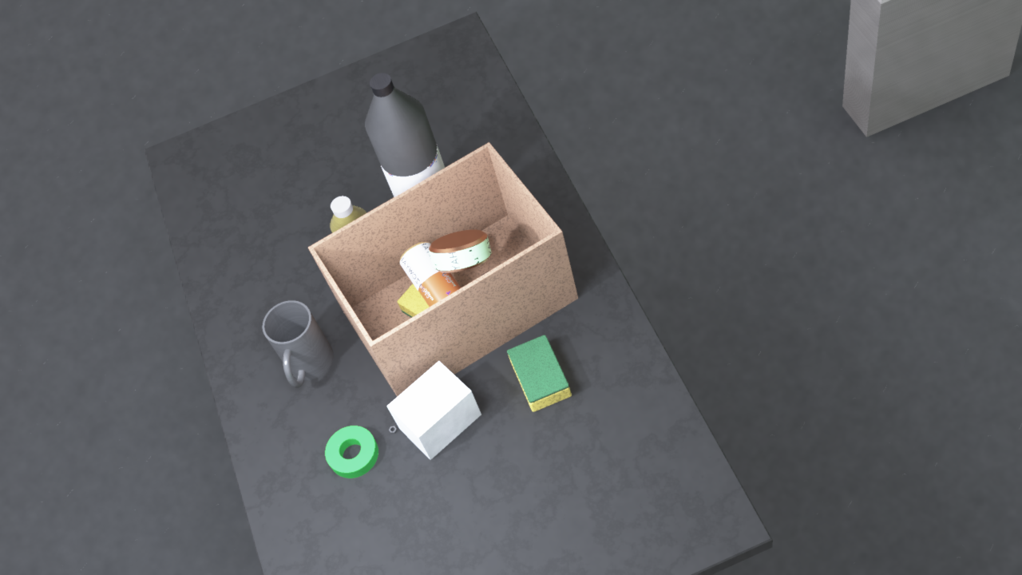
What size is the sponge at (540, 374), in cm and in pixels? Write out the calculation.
True size ≈ 9.6 cm
Edge pixels: (526, 342), (552, 403)
Size in pixels = √((552 - 526)² + (403 - 342)²) = 66 px
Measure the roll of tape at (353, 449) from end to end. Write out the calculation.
True size ≈ 7.1 cm
Edge pixels: (333, 470), (370, 433)
Size in pixels = √((370 - 333)² + (470 - 433)²) = 52 px
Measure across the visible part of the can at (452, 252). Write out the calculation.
True size ≈ 8.2 cm
Edge pixels: (431, 258), (489, 243)
Size in pixels = √((489 - 431)² + (258 - 243)²) = 60 px
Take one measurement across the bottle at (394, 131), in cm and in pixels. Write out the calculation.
True size ≈ 8.5 cm
Edge pixels: (370, 141), (426, 118)
Size in pixels = √((426 - 370)² + (141 - 118)²) = 61 px
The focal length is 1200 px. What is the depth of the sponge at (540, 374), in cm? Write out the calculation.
Depth = focal length · true size / size in pixels = 1200 · 9.6 / 66 = 174.5 cm
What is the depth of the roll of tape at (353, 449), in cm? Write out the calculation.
Depth = focal length · true size / size in pixels = 1200 · 7.1 / 52 = 163.8 cm
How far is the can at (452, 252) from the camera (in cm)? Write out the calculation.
Depth = focal length · true size / size in pixels = 1200 · 8.2 / 60 = 164.0 cm
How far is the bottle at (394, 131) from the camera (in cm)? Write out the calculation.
Depth = focal length · true size / size in pixels = 1200 · 8.5 / 61 = 167.2 cm
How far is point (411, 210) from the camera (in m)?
1.742
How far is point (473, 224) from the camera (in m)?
1.842
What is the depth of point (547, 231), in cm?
168.3
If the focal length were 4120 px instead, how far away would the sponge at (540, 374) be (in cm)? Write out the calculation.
Depth = focal length · true size / size in pixels = 4120 · 9.6 / 66 = 599.3 cm
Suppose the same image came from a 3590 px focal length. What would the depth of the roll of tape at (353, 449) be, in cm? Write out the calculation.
Depth = focal length · true size / size in pixels = 3590 · 7.1 / 52 = 490.2 cm
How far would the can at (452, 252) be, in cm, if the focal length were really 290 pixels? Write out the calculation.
Depth = focal length · true size / size in pixels = 290 · 8.2 / 60 = 39.6 cm
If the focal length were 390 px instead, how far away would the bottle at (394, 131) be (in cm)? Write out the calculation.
Depth = focal length · true size / size in pixels = 390 · 8.5 / 61 = 54.3 cm
